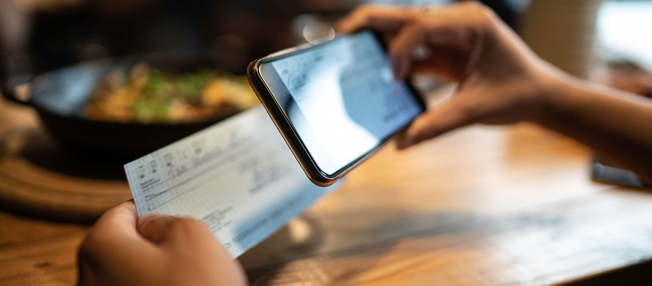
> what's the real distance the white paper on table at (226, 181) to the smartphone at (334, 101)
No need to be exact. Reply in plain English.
As the crow flies, the white paper on table at (226, 181) to the smartphone at (334, 101) is 0.09 m.
